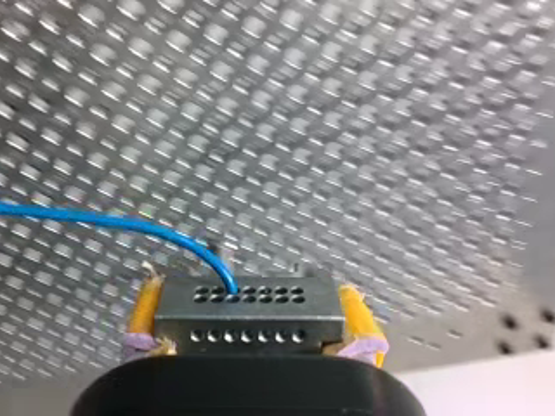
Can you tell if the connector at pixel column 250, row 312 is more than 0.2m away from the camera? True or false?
False.
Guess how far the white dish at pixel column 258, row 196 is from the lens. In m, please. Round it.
I'd need a view that shows the white dish, and this one doesn't.
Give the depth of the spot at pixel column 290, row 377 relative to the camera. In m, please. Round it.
0.08m.
